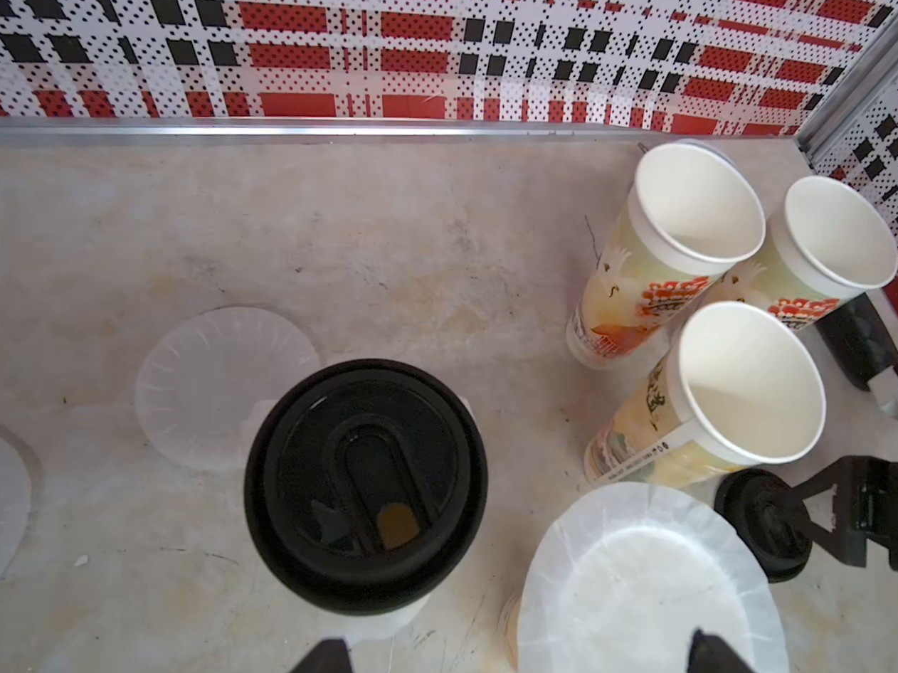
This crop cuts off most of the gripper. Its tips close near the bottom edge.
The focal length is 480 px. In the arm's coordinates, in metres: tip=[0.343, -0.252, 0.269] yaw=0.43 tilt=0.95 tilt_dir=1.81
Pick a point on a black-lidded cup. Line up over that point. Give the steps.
Black-lidded cup: at (366, 485)
Going straight down, the gripper lands at: (419, 648)
Error right in the picture ≈ -0.037 m
Error up in the picture ≈ 0.050 m
Picture right, in the arm's axes = (cos(yaw), sin(yaw)) = (cos(0.43), sin(0.43)) = (0.909, 0.417)
Picture up, in the arm's axes = (-sin(yaw), cos(yaw)) = (-0.417, 0.909)
Move = error right * picture right + error up * picture up = -0.037 * (0.909, 0.417) + 0.050 * (-0.417, 0.909) = (-0.054, 0.030) m
Target = tip + move = (0.343, -0.252) + (-0.054, 0.030) = (0.289, -0.222) m
Length of the move = sqrt((-0.054)^2 + 0.030^2) = 0.062 m
Lined up before moving (within 0.02 m)? 0.062 >= 0.02, so no
